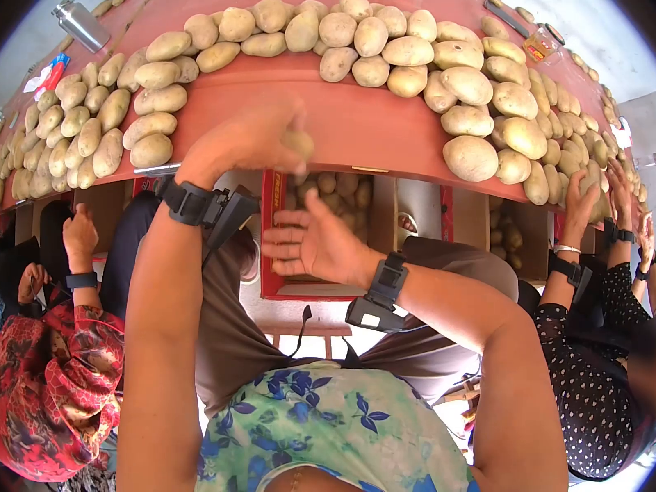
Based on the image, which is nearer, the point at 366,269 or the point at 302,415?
the point at 302,415

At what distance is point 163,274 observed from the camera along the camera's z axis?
0.20 metres

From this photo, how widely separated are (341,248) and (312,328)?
468 millimetres

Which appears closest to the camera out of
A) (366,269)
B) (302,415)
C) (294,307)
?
(302,415)

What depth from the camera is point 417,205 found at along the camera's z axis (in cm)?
74.9

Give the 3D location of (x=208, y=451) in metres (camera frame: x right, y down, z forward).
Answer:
(-0.101, 0.170, 0.140)

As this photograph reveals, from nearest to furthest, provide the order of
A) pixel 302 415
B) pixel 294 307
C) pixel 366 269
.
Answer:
pixel 302 415
pixel 366 269
pixel 294 307

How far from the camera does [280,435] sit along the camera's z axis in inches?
7.31

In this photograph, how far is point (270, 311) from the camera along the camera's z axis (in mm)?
718

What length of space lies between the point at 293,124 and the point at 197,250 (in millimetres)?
180

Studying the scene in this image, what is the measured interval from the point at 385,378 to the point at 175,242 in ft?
0.89

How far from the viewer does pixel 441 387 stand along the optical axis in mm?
329

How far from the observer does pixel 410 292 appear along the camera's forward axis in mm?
281

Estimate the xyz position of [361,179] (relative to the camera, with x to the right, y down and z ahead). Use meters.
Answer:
(0.089, -0.180, 0.661)

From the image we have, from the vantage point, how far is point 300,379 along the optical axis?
260 millimetres

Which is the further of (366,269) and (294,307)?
(294,307)

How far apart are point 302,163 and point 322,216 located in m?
0.07

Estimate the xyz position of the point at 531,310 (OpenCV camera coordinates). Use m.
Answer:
(0.337, 0.099, 0.308)

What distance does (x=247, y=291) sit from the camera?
716 mm

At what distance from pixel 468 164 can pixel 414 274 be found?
0.17 m

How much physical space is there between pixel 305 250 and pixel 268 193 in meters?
0.21

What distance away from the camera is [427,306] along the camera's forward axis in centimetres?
27.2
